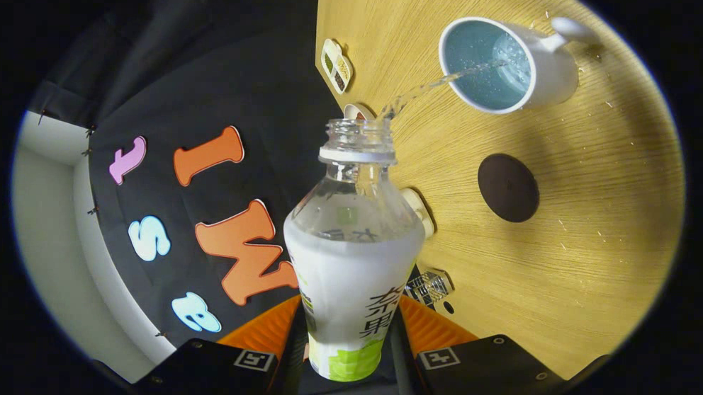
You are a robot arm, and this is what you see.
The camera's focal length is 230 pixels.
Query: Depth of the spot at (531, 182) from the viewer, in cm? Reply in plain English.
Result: The distance between the lens and the spot at (531, 182) is 20.5 centimetres.
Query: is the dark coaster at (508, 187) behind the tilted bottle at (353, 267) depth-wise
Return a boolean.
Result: true
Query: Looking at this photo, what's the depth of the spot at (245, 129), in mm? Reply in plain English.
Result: The spot at (245, 129) lies at roughly 746 millimetres from the camera.
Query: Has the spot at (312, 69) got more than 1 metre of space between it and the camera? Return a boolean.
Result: false
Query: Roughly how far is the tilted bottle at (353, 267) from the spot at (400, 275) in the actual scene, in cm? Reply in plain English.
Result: In the real scene, the tilted bottle at (353, 267) and the spot at (400, 275) are separated by 2.3 centimetres, point to point.
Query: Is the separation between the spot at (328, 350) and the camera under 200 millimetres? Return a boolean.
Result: true
